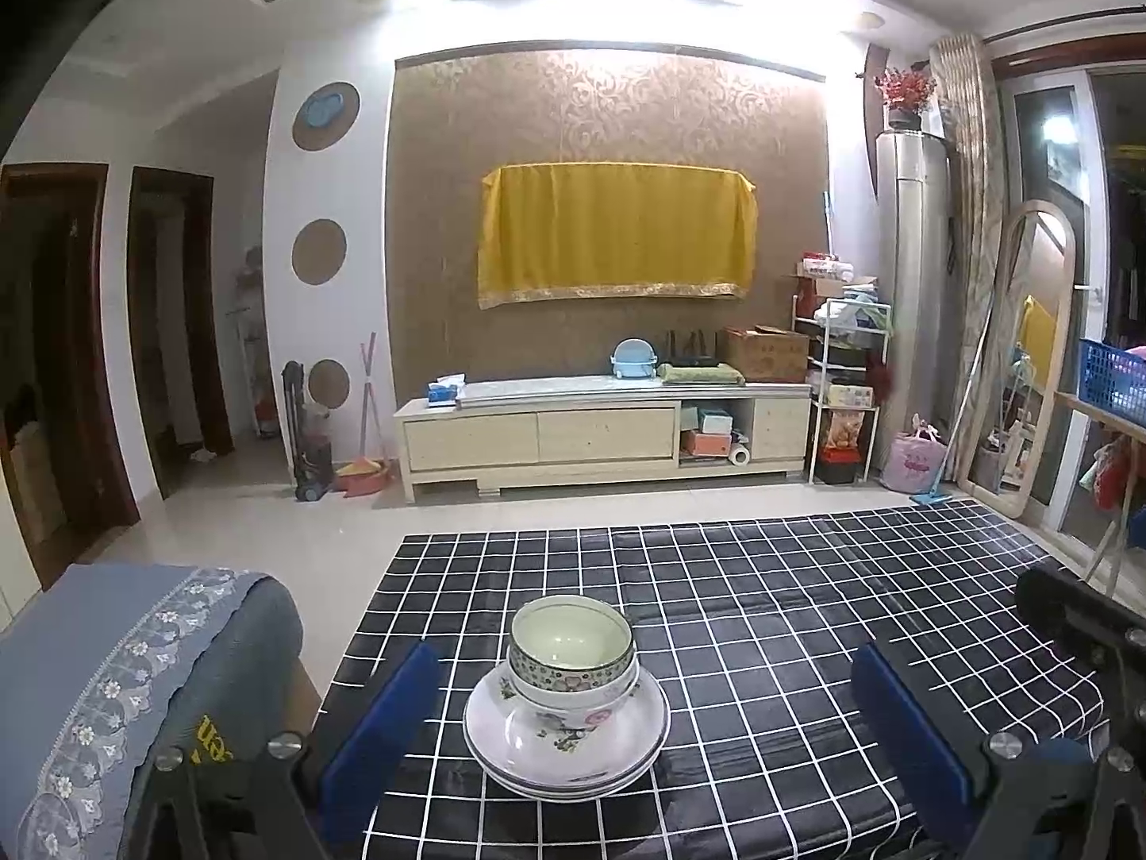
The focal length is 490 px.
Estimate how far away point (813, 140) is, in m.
1.88
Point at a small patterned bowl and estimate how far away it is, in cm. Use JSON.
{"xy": [571, 643], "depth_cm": 39.5}
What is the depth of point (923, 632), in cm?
56.7
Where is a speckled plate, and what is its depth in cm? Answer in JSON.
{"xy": [526, 750], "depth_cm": 40.4}
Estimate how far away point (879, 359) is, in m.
2.00
